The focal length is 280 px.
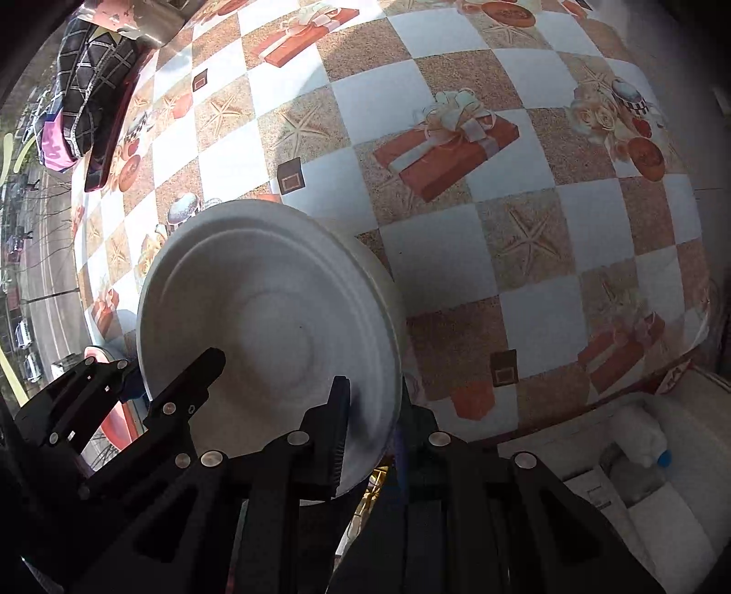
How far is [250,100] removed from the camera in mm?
174

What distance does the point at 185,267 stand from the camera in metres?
0.112

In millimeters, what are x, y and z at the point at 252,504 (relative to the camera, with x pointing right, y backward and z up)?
(-26, -49, -44)

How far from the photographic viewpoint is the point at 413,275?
0.598 ft

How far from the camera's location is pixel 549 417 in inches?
7.13

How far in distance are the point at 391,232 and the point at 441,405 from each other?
129 millimetres

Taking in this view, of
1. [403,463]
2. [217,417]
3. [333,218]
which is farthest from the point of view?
[333,218]

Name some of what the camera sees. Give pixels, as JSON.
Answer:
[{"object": "white bottle", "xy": [639, 445]}]

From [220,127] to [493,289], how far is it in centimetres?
25.7

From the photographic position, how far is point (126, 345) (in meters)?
0.255

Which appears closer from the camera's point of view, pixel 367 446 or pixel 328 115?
pixel 367 446

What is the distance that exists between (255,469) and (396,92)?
22.5 cm

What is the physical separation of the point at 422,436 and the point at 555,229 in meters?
0.166

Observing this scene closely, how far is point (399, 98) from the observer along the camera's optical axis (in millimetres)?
157

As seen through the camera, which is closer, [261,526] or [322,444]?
[261,526]

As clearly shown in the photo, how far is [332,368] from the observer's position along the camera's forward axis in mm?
131

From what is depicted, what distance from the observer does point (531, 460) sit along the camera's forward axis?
0.200 feet

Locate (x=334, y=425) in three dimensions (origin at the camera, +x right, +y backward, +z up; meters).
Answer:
(-0.011, -0.086, -0.038)
